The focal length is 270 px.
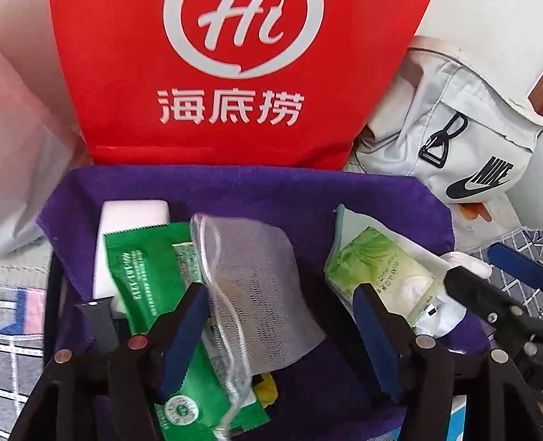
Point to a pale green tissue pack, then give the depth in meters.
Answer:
(379, 269), 0.184 meters

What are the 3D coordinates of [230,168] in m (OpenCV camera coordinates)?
(-0.033, -0.040, 0.210)

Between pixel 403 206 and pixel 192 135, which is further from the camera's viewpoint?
pixel 403 206

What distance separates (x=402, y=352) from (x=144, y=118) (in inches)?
7.52

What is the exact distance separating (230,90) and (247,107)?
18 millimetres

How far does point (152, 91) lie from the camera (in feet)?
0.48

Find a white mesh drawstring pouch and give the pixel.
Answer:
(259, 287)

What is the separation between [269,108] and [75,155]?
0.17 meters

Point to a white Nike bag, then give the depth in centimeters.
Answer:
[464,140], 22.4 centimeters

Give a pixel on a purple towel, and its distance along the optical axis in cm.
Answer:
[241,193], 21.9 cm

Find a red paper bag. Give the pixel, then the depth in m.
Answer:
(241, 42), 0.130 m

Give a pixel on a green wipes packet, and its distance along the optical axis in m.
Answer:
(152, 291), 0.128 m

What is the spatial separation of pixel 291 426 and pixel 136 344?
0.449 feet

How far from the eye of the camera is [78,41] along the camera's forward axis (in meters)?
0.10

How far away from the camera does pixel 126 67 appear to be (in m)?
0.13

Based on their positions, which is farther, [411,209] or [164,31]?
[411,209]

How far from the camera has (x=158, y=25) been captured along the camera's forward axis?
11.0 centimetres

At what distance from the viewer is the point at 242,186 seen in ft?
0.71

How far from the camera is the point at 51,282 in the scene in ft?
0.45

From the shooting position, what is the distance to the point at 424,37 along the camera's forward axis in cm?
17.6

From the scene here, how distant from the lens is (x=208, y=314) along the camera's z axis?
0.378 feet

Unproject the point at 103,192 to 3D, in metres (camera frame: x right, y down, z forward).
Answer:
(-0.130, -0.021, 0.183)

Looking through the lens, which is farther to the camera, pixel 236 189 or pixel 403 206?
pixel 403 206
